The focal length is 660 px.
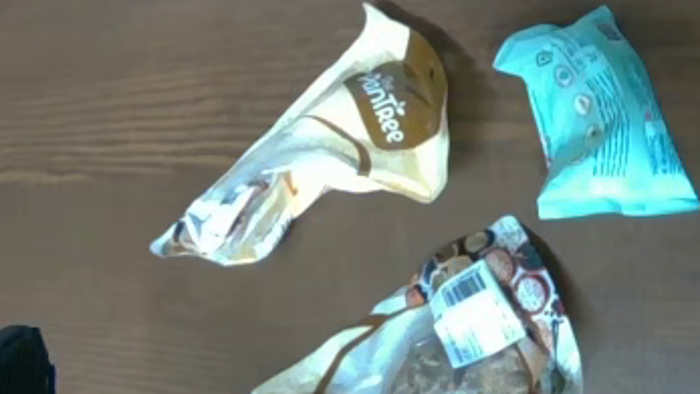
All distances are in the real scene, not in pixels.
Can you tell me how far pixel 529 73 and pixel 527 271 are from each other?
108 mm

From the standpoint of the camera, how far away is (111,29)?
53.3 centimetres

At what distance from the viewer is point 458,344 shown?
1.119 feet

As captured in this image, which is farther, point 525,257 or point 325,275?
point 325,275

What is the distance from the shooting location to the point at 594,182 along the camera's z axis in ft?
1.075

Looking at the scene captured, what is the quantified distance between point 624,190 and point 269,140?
20.6 centimetres

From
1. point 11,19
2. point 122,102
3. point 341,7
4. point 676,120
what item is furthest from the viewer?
point 11,19

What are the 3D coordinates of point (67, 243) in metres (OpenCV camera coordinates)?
(-0.214, 0.034, 0.505)

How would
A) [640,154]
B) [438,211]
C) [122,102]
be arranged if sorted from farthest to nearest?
[122,102]
[438,211]
[640,154]

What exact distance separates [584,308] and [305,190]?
17.2cm

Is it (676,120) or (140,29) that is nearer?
(676,120)

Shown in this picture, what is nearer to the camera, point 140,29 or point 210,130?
point 210,130

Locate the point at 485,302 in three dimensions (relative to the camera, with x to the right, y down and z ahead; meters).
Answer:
(0.070, 0.054, 0.346)

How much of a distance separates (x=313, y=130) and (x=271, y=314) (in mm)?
126

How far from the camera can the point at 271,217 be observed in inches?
15.70

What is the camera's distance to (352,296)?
0.407 m

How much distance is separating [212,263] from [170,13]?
0.206 metres

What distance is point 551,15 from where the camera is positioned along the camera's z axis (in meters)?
0.391

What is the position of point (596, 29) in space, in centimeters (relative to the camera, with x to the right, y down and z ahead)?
(13.4, -9.1, 34.8)

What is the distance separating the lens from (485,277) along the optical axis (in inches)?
13.91

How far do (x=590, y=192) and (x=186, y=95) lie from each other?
30.0cm

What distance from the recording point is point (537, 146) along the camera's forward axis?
1.247ft

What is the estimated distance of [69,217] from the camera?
0.509 m
